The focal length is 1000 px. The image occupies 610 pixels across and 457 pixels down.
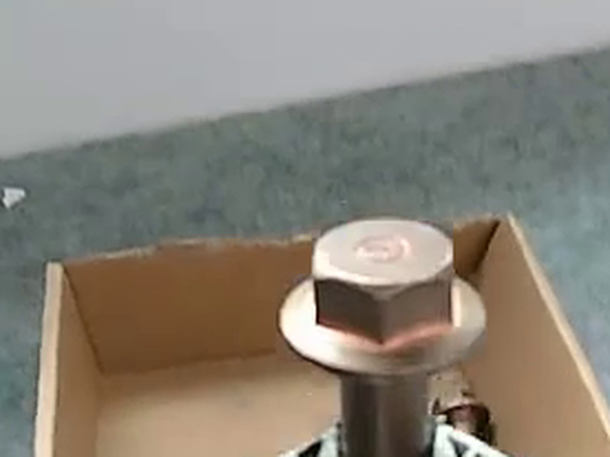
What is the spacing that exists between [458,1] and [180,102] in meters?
0.14

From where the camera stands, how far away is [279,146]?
0.47 meters

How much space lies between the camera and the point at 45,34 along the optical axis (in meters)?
0.44

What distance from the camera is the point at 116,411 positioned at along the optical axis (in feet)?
1.12

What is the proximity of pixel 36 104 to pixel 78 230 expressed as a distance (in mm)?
69

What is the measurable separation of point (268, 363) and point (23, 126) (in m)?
0.18

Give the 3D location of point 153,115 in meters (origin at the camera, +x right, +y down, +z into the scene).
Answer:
(-0.069, -0.052, 0.478)

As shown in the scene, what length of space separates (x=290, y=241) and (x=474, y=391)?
83 millimetres

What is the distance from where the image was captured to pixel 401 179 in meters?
0.45

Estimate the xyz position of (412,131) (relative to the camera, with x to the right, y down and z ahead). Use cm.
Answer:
(5.1, -4.6, 47.8)

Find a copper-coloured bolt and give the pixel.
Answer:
(381, 312)

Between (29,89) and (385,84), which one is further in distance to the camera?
(385,84)

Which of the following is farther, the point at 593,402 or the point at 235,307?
the point at 235,307

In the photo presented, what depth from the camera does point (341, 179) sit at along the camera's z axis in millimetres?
448

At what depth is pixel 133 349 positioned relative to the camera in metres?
0.35

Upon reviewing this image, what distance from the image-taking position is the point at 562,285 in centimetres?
39.0

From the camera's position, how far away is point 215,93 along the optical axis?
1.582 feet

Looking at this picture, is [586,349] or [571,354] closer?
[571,354]
